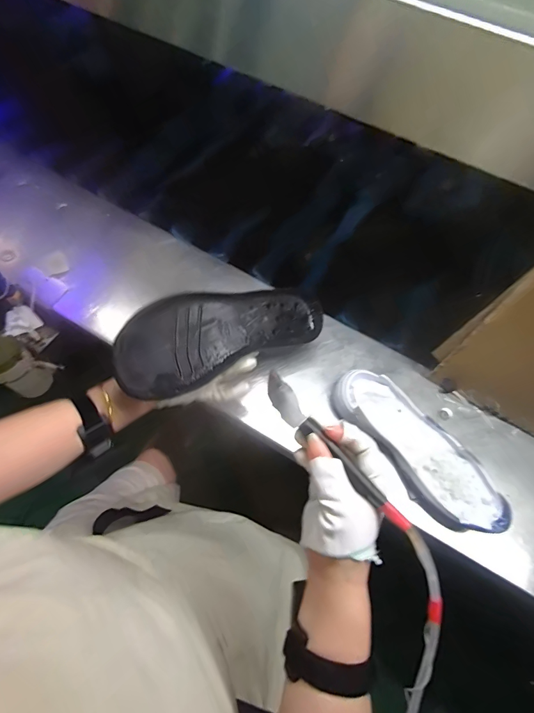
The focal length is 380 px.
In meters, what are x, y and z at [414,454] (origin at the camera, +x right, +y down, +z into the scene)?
(0.212, 0.139, 0.550)

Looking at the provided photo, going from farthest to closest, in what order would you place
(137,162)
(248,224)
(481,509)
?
(137,162) > (248,224) > (481,509)

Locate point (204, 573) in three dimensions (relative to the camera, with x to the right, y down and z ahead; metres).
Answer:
(-0.077, 0.266, 0.467)

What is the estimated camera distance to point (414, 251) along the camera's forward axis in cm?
67.9

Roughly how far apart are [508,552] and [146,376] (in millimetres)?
528

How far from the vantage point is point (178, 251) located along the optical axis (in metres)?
0.69

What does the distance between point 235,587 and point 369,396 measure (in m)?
0.31

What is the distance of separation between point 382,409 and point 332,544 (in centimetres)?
28.5

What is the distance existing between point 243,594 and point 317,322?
1.267ft

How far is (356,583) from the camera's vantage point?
306 millimetres

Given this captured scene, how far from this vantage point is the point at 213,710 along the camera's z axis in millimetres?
251

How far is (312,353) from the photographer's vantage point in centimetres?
62.5

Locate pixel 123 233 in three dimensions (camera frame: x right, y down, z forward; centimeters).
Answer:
(-27.2, -23.4, 70.5)

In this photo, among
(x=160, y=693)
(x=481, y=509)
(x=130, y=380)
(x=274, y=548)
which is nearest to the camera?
(x=160, y=693)

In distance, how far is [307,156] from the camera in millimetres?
708

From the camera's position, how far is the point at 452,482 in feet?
1.76

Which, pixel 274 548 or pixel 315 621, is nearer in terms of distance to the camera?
pixel 315 621

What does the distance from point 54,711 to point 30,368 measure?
0.60 metres

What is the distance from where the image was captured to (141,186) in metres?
0.82

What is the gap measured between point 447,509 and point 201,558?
0.33 m

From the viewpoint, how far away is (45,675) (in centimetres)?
18.8

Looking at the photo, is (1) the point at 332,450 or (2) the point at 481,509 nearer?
(1) the point at 332,450

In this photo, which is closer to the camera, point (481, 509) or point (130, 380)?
point (130, 380)
